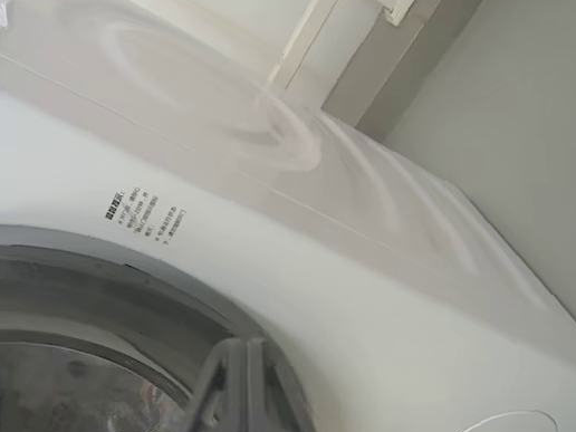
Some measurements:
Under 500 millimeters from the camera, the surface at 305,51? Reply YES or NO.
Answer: NO.
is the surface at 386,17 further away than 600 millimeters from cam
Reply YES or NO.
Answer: YES.
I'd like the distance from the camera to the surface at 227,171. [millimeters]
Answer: 374 millimeters.
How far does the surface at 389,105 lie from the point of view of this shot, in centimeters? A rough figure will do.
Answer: 106 centimeters.
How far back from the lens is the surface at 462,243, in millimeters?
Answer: 567 millimeters.
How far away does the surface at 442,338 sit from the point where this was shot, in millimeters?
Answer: 422 millimeters.
